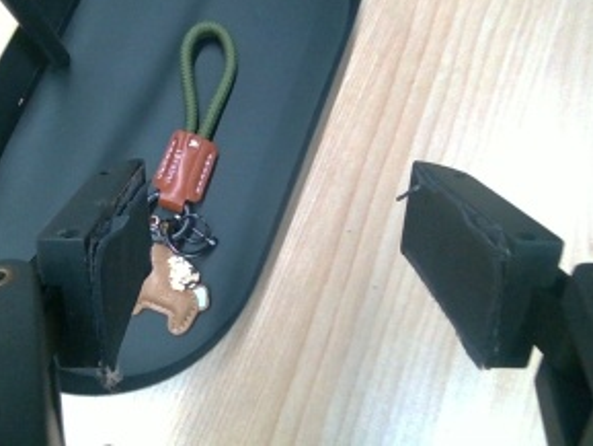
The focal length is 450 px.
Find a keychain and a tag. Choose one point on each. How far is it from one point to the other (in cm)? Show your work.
Keychain: at (173, 294), depth ≈ 22.5 cm
Tag: at (187, 163), depth ≈ 22.9 cm
Offset across the image ≈ 6.7 cm
Depth offset = 22.9 − 22.5 = 0.4 cm
Total distance = √(offset across the image² + depth offset²) = √(6.7² + 0.4²) = 6.7 cm
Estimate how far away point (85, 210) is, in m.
0.083
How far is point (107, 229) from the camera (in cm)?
8.2
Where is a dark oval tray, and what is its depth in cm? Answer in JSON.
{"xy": [70, 120], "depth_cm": 24.2}
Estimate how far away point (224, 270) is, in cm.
23.0
